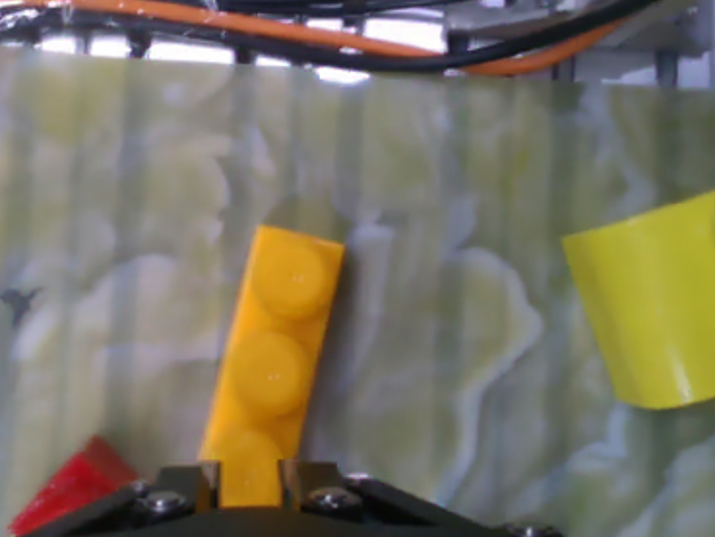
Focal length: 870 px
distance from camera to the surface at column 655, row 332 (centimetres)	30.5
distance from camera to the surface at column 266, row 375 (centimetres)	27.8
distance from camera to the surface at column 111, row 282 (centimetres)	30.8
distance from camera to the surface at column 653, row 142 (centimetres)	34.1
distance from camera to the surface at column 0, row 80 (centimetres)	30.0
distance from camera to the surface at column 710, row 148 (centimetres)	34.4
